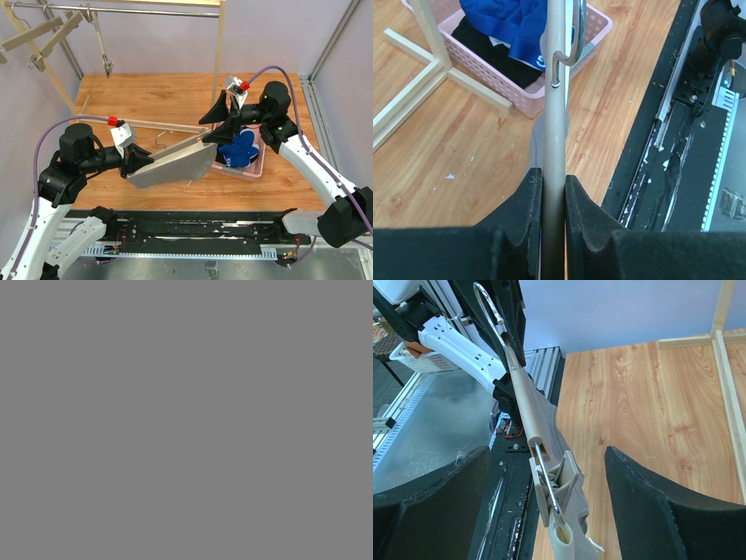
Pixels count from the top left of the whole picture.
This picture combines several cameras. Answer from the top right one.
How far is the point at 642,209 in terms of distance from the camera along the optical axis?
45.8 centimetres

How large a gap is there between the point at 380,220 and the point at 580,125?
33.3cm

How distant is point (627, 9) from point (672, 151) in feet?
1.074

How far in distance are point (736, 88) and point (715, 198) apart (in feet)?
0.763

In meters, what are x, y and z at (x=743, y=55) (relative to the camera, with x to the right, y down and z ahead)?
(0.376, -0.174, 0.603)

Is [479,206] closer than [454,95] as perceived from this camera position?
Yes

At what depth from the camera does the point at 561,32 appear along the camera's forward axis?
0.506 ft

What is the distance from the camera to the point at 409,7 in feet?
1.552

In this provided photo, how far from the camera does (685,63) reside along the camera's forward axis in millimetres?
567

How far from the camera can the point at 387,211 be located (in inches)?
16.60

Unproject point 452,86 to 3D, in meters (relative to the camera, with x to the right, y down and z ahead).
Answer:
(-0.185, -0.092, 0.514)

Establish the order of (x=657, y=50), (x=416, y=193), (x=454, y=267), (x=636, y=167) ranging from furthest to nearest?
(x=657, y=50), (x=636, y=167), (x=416, y=193), (x=454, y=267)

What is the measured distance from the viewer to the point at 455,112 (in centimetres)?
49.5

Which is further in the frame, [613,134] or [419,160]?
[613,134]

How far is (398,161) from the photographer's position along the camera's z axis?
0.452 metres

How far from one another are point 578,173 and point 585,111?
114 mm

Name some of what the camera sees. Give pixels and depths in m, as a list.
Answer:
- bar [556, 97]: 0.142 m

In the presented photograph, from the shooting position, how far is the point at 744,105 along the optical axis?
55.2 centimetres
